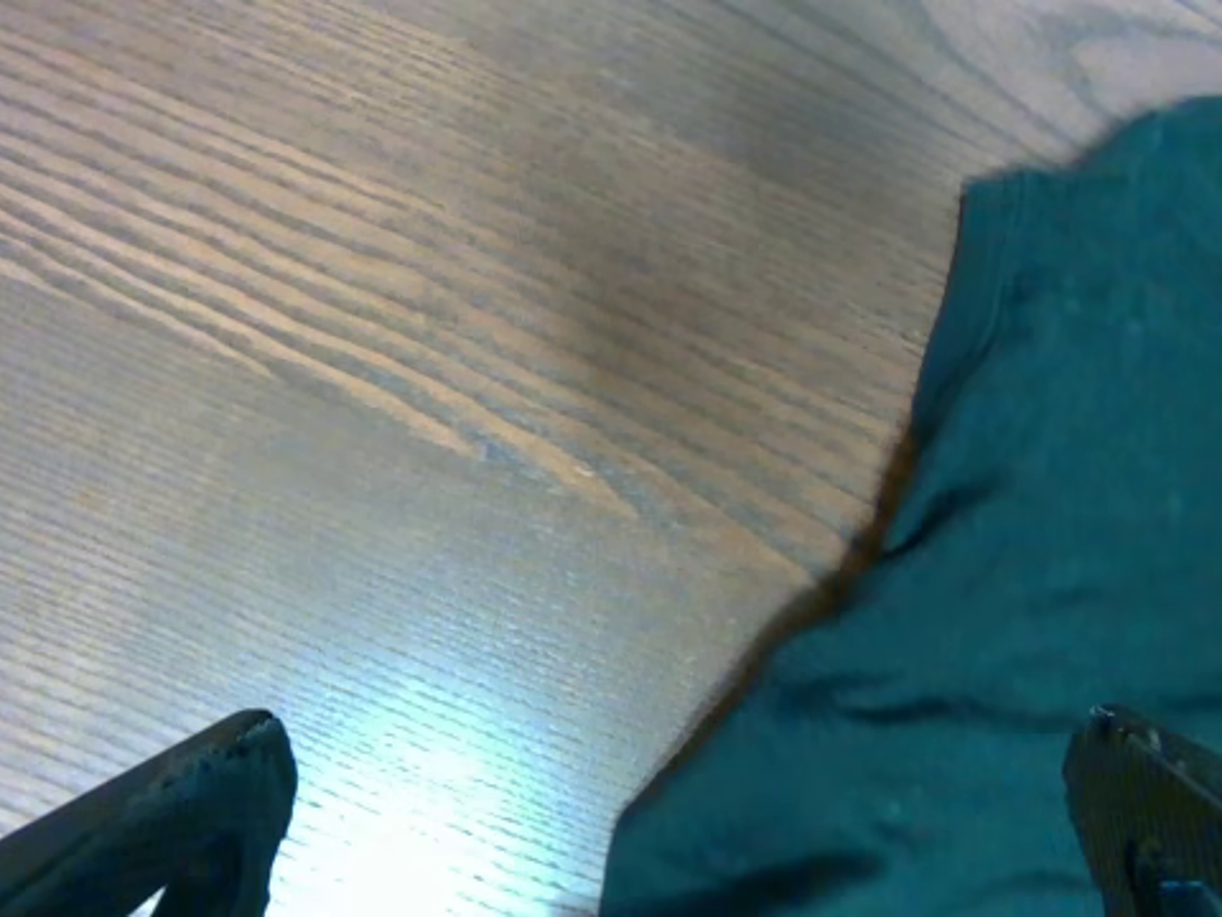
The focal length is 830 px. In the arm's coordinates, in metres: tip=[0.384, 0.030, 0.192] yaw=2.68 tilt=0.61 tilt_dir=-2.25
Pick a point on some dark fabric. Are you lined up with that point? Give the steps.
Dark fabric: at (1190, 536)
Spot straight below the gripper: (593, 630)
Error right in the picture ≈ 0.235 m
Error up in the picture ≈ 0.037 m
Picture right, in the arm's axes = (cos(yaw), sin(yaw)) = (cos(2.68), sin(2.68)) = (-0.895, 0.445)
Picture up, in the arm's axes = (-sin(yaw), cos(yaw)) = (-0.445, -0.895)
Move = error right × picture right + error up × picture up = 0.235 × (-0.895, 0.445) + 0.037 × (-0.445, -0.895) = (-0.227, 0.071) m
Goal = tip + move = (0.384, 0.030) + (-0.227, 0.071) = (0.157, 0.101) m
Distance to move = √((-0.227)² + 0.071²) = 0.238 m
Lined up (within 0.02 m)? 0.238 ≥ 0.02, so no
